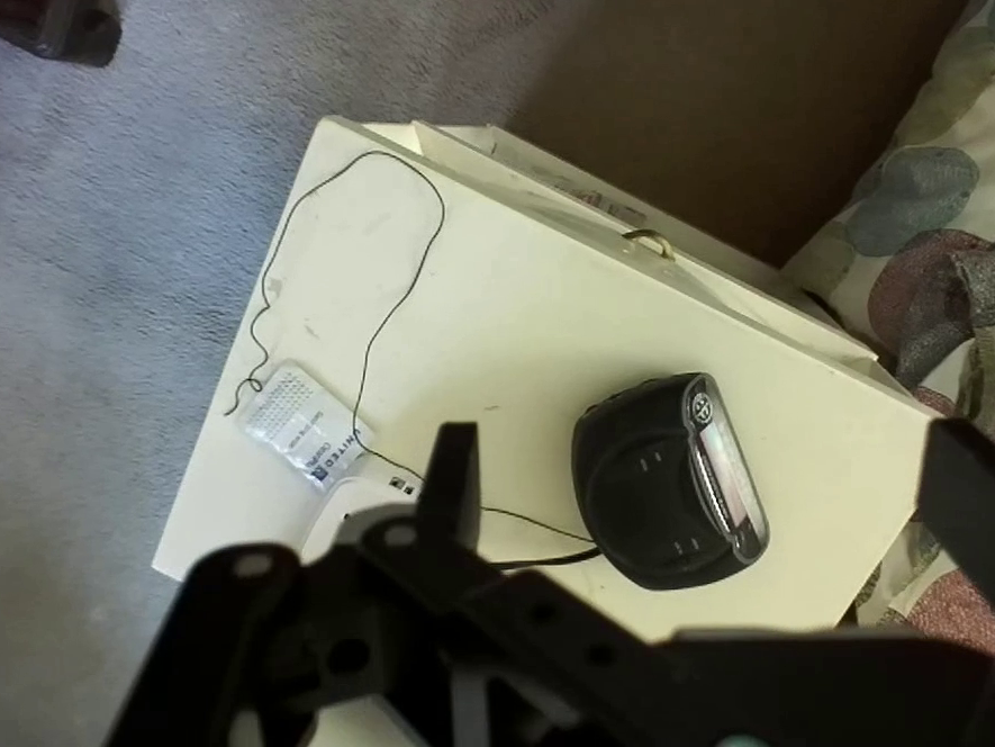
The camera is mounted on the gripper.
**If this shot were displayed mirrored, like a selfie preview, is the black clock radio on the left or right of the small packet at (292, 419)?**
Left.

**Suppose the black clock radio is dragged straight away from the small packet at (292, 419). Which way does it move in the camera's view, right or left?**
Right.

